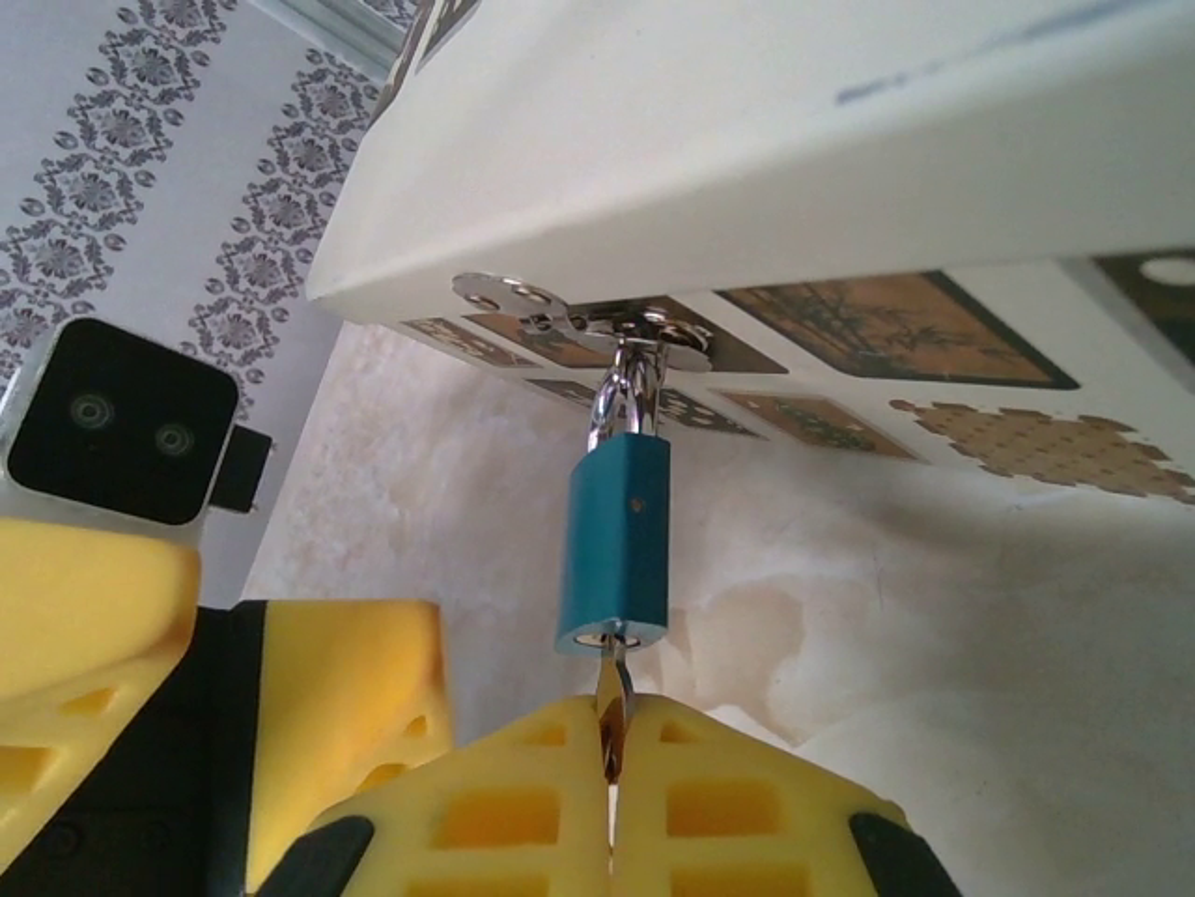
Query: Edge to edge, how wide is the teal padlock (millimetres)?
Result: 13 millimeters.
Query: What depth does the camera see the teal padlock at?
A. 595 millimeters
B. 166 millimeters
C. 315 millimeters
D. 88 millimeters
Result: D.
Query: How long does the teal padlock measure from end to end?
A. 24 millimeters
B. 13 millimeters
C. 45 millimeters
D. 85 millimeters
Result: A.
